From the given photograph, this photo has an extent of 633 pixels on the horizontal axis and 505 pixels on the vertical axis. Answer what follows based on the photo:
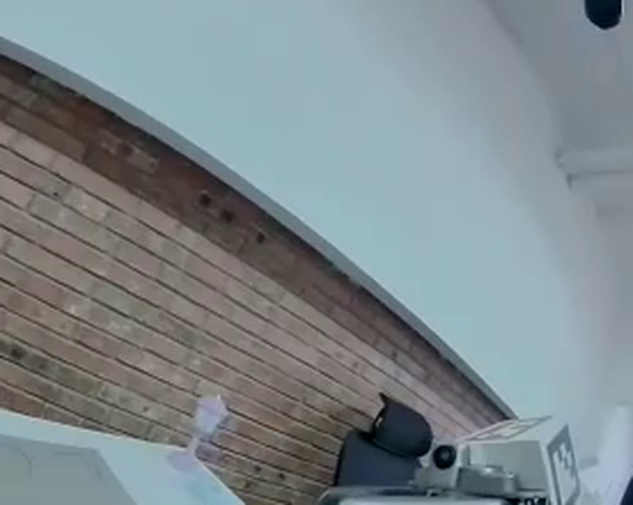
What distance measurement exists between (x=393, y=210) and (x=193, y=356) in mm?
753

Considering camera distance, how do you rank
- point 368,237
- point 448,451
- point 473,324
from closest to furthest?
point 448,451
point 368,237
point 473,324

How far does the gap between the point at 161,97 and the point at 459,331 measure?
126.2 centimetres

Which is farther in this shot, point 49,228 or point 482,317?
point 482,317

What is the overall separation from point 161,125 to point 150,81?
0.108 metres

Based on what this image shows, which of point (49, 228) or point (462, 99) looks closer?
point (49, 228)

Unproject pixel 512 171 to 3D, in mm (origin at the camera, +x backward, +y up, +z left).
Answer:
(-1616, 395, -897)

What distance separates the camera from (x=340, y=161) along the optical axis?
1.027 meters

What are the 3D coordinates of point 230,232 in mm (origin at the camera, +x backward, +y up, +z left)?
(-963, 60, 235)

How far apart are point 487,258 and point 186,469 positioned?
1.369 m

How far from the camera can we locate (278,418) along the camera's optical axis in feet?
3.328

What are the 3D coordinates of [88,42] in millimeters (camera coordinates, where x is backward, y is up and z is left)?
(-653, 512, 467)

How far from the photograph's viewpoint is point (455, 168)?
134.5cm

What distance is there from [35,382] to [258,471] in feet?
2.446

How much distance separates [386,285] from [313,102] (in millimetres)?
573

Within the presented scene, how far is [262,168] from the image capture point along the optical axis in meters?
0.886

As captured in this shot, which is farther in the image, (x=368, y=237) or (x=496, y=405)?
(x=496, y=405)

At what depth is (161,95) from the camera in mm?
747

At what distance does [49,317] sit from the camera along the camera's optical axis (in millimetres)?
662

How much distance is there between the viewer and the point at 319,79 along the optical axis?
1001 millimetres

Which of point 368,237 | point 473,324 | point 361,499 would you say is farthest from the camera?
point 473,324

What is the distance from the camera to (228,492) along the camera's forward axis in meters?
0.611

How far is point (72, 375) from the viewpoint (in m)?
0.676
